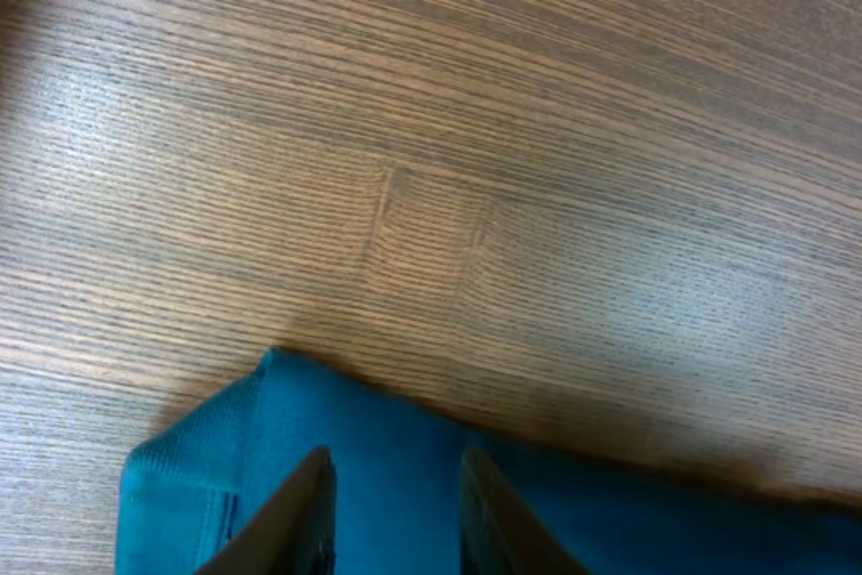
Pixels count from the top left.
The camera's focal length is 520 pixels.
What forward distance along the gripper's axis separates the fingertips from the blue fabric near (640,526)? (in mm) Format: JSON
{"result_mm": 67}
What left-right shift would put the TCP in line with the blue fabric? (in mm) Format: JSON Positive means left.
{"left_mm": -93}
Tell me whether the blue fabric is above or below the gripper axis in the wrist view, and how far. (in mm) Format: JSON Count up as positive.
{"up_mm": -97}
